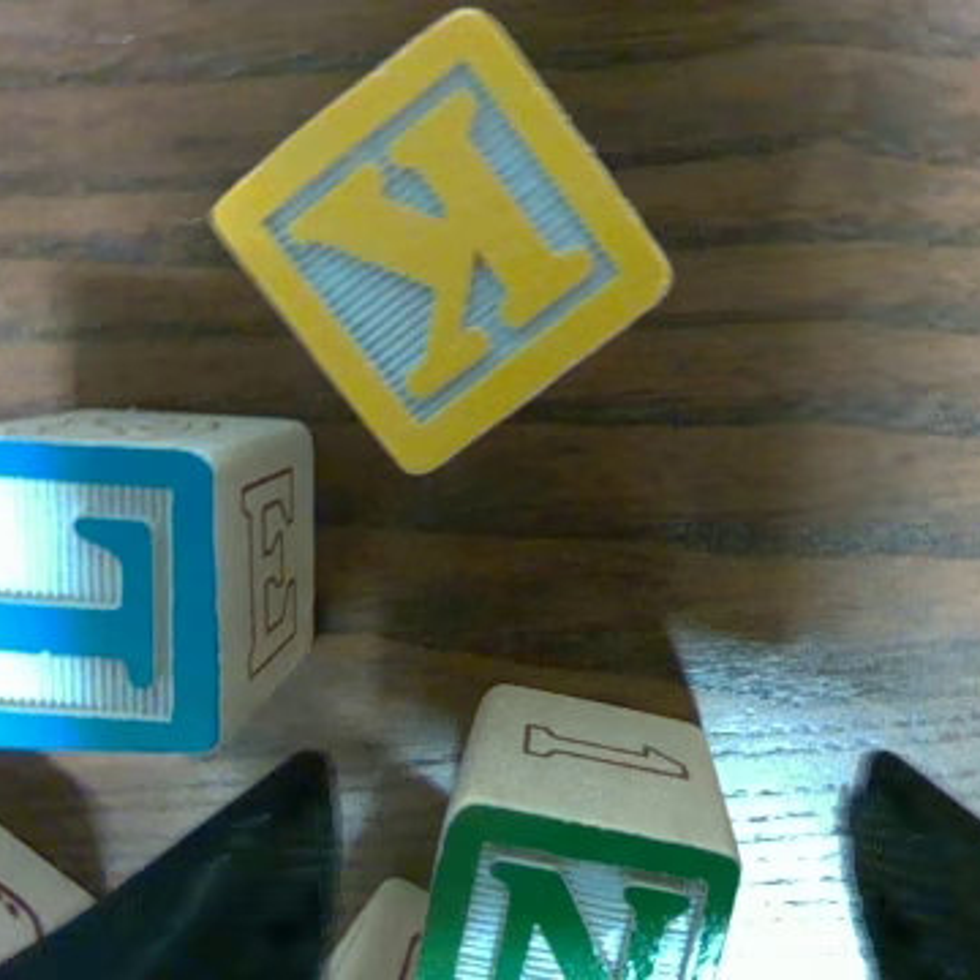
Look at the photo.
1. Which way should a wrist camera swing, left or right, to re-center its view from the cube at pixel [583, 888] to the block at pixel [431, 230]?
Left.
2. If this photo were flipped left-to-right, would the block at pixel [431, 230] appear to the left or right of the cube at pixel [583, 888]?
Right.
